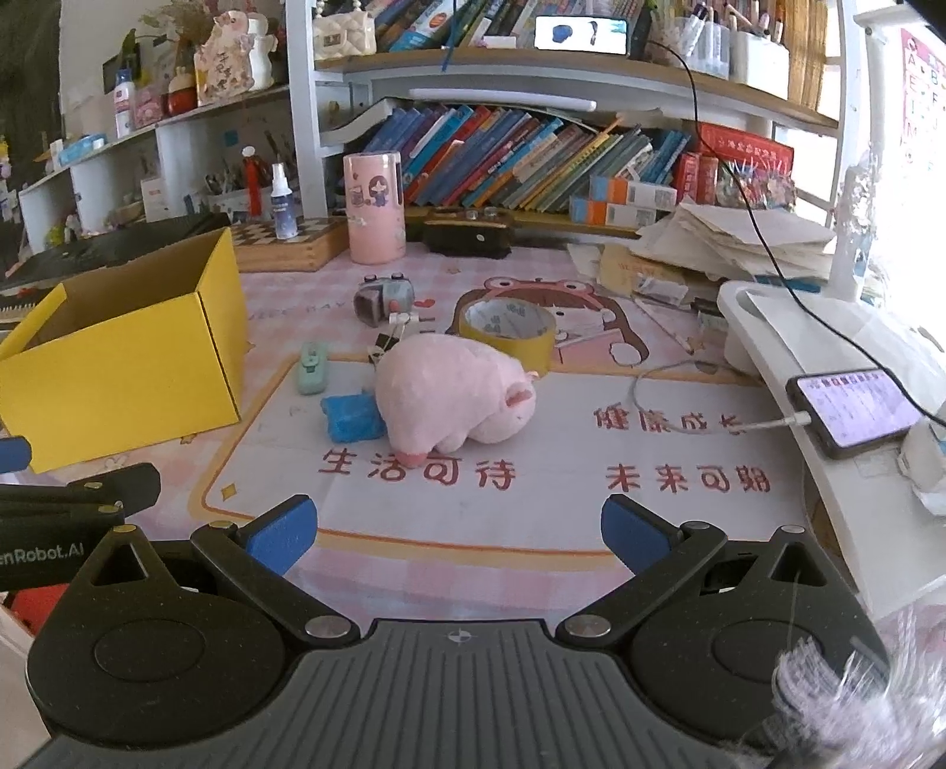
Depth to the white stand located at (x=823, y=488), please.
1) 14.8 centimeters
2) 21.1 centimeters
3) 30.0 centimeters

2

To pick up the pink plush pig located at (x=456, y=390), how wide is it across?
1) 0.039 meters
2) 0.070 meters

2

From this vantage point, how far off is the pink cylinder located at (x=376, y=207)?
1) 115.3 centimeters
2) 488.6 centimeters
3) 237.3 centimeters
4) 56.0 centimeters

4

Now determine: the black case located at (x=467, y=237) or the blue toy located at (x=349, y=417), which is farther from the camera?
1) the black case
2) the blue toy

1

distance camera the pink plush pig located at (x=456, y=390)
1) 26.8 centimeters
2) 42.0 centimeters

1

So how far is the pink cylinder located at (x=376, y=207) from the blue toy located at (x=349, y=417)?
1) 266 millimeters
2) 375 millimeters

2

